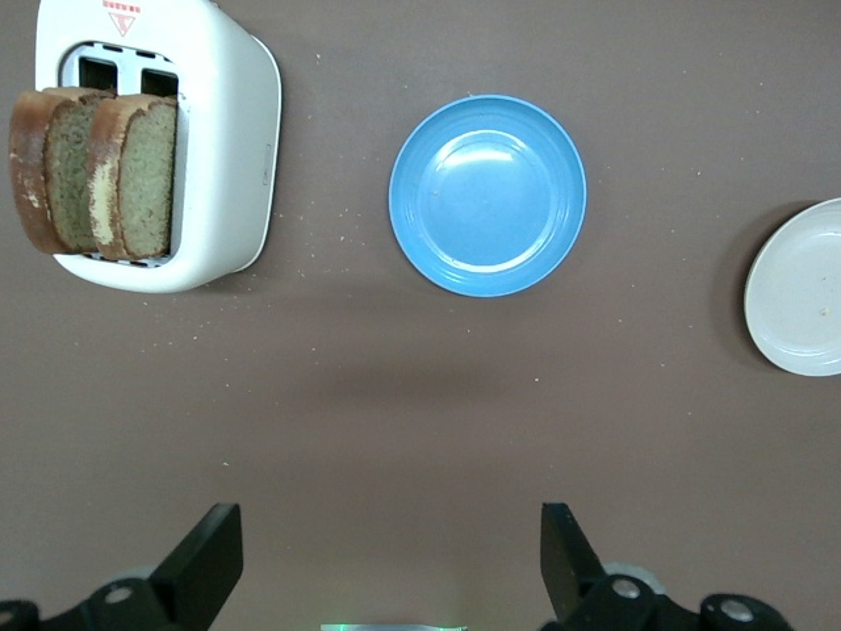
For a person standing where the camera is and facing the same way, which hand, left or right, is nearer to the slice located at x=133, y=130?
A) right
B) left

B) left

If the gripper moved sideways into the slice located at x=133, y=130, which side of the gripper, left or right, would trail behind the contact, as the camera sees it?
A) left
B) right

B) right

